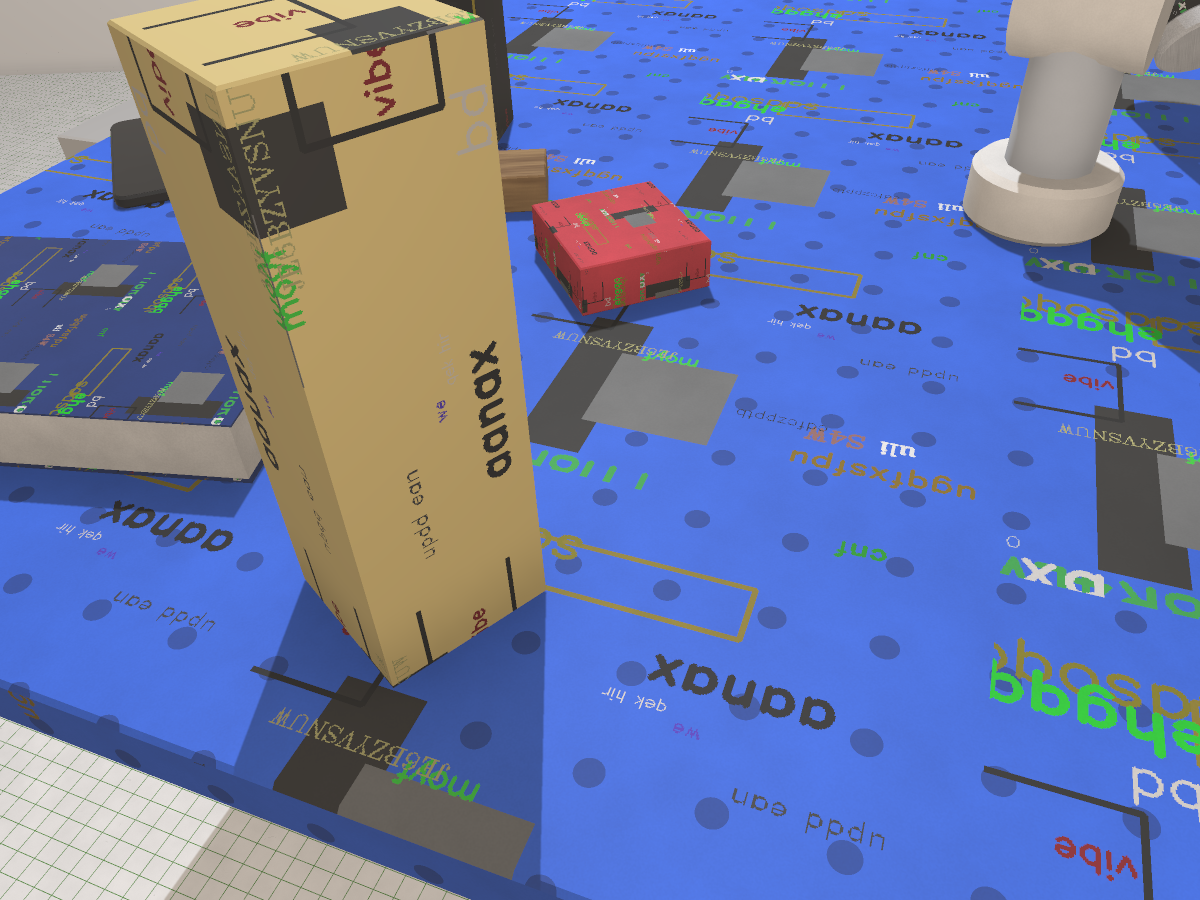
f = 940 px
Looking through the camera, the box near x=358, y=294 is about 23.9 centimeters away.
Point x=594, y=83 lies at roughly 77.6 centimeters from the camera.
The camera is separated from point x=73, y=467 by 42.3 centimeters.
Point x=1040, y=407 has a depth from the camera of 43.3 centimeters.
